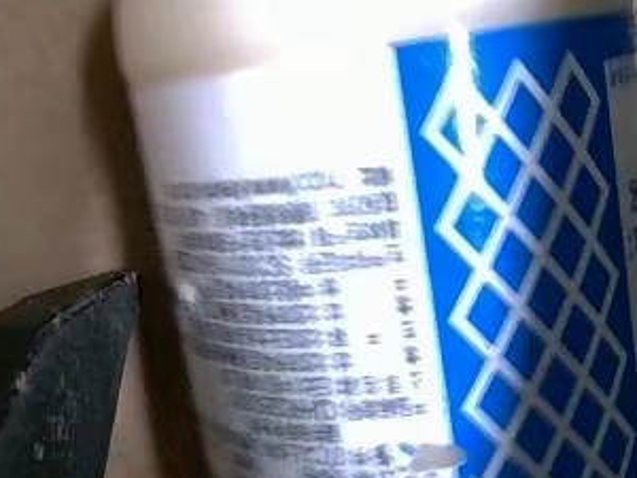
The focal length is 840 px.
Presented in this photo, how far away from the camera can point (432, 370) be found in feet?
0.26

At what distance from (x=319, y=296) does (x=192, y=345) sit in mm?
17

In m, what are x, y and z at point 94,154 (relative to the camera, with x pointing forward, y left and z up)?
(0.105, 0.028, 0.011)

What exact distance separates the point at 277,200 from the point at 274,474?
27mm

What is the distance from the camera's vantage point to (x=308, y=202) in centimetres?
7.9

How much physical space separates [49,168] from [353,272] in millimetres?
44

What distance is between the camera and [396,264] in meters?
0.08

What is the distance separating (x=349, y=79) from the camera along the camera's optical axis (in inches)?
3.06

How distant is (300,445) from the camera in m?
0.08

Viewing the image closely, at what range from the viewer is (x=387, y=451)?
0.254 feet

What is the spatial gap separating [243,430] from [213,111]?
32mm

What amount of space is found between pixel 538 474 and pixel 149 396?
50mm

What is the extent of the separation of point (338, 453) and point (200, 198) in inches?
1.14

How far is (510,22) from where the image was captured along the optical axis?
7.4 cm

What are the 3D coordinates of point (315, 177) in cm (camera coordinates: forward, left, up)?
(7.9, 0.0, 0.6)

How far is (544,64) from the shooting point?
0.251 feet

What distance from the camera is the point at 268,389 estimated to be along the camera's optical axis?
0.274 ft

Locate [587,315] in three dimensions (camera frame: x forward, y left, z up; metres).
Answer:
(0.081, -0.026, -0.007)
